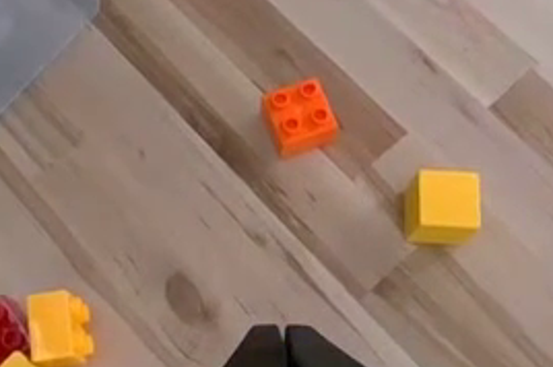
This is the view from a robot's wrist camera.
Would a finger opening of 2 centimeters be too small for the yellow cube at (x=444, y=217)? Return a boolean.
=> true
To get the small orange four-stud plastic block at (x=298, y=110) over to the yellow cube at (x=444, y=217), would it have to go right or left in the image?
=> right
Is the small orange four-stud plastic block at (x=298, y=110) narrow enough to fit between fingers with a 2.1 centimeters opening? Return a boolean.
=> false
